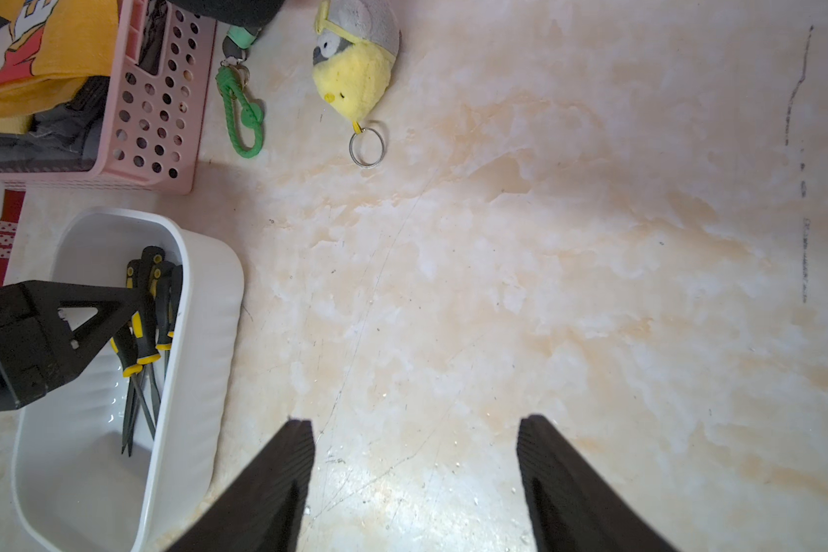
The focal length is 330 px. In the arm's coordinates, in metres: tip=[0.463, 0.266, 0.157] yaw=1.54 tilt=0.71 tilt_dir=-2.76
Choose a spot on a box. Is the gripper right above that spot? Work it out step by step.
Box: pixel (200, 333)
Where the gripper would land: (478, 374)
Error right in the image ≈ -0.196 m
Error up in the image ≈ 0.023 m
Image right, in the arm's axes = (cos(yaw), sin(yaw)) = (cos(1.54), sin(1.54)) = (0.031, 1.000)
Image up, in the arm's axes = (-sin(yaw), cos(yaw)) = (-1.000, 0.031)
Move = error right * image right + error up * image up = -0.196 * (0.031, 1.000) + 0.023 * (-1.000, 0.031) = (-0.029, -0.195) m
Target = tip + move = (0.463, 0.266) + (-0.029, -0.195) = (0.434, 0.071) m
Length of the move = sqrt((-0.029)^2 + (-0.195)^2) = 0.197 m
Lined up (within 0.02 m)? 0.197 >= 0.02, so no
